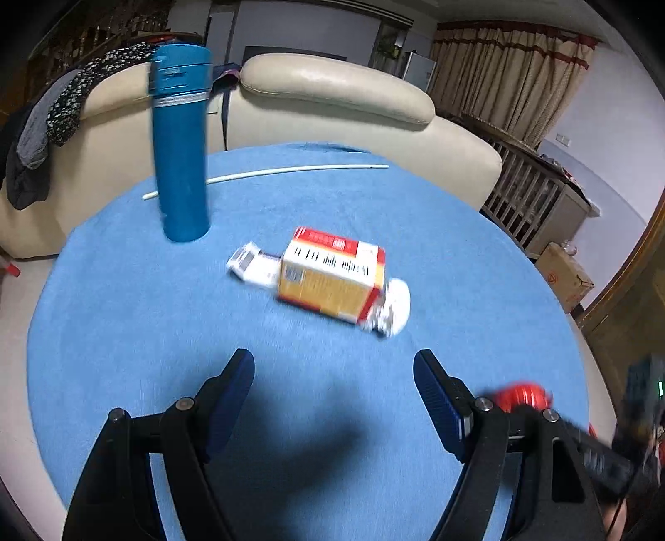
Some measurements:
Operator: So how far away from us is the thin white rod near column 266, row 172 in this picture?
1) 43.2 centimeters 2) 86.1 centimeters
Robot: 1
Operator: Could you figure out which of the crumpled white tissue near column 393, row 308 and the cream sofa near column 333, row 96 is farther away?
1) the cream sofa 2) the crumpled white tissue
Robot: 1
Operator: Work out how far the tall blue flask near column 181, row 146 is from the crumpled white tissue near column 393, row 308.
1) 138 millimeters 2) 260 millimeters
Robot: 2
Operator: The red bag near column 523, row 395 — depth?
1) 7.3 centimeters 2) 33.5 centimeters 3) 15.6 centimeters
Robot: 3
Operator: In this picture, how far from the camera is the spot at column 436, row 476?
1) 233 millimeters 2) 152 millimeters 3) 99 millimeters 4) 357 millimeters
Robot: 2
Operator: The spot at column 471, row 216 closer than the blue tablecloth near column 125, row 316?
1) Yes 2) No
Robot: 2
